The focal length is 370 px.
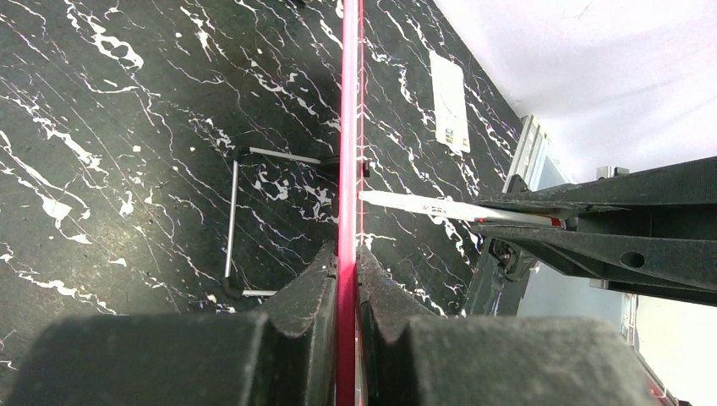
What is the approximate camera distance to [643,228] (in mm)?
197

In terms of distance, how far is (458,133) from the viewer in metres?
0.639

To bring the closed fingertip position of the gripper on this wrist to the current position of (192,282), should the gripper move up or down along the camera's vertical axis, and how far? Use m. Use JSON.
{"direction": "down", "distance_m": 0.052}

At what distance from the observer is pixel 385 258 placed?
0.476m

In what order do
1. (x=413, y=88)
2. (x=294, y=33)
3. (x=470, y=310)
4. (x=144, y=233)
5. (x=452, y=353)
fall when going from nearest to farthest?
(x=452, y=353) < (x=144, y=233) < (x=294, y=33) < (x=470, y=310) < (x=413, y=88)

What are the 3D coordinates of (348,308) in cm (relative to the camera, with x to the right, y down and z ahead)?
(-0.1, 3.2, 11.6)

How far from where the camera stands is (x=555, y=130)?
2.676 feet

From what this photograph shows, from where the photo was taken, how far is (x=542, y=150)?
0.814 metres

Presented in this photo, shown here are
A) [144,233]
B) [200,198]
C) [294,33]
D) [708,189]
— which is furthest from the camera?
[294,33]

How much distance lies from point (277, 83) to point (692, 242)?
0.401 metres

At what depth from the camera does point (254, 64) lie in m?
0.423

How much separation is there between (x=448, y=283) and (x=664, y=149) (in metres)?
0.585

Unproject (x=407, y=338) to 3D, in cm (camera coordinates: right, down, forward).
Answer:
(0.5, 1.2, 3.3)

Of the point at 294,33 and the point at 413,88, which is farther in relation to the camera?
the point at 413,88

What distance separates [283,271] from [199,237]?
93mm

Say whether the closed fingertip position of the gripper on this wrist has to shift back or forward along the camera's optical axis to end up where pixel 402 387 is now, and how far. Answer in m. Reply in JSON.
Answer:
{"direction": "back", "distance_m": 0.112}

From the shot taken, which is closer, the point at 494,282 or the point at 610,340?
the point at 610,340

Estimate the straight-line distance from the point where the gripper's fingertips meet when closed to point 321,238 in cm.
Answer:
27.8

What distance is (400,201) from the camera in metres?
0.215

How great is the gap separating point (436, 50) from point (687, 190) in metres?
0.562

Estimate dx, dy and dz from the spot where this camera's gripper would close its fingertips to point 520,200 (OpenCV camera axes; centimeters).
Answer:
(10.0, -2.1, 6.1)

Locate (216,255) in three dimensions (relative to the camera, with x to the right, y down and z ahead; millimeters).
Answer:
(-130, 46, 349)

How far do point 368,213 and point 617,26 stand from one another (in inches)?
21.87

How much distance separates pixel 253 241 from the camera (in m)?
0.375

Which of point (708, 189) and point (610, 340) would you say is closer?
point (610, 340)

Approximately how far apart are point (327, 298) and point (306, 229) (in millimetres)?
329

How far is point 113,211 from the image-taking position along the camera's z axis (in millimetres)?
308
